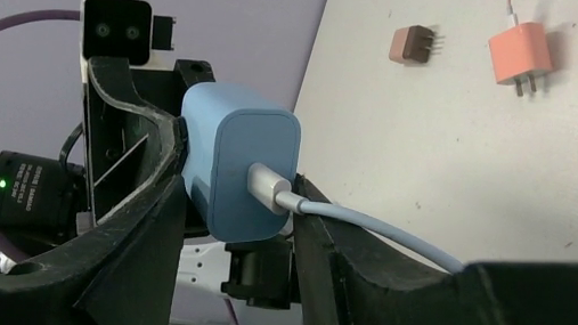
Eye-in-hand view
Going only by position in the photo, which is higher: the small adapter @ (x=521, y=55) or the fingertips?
The small adapter @ (x=521, y=55)
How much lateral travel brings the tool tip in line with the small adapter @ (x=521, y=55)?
Right 22.9 cm
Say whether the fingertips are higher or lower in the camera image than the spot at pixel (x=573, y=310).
Higher
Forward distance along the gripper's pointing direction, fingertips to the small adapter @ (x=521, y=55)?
21.0 cm
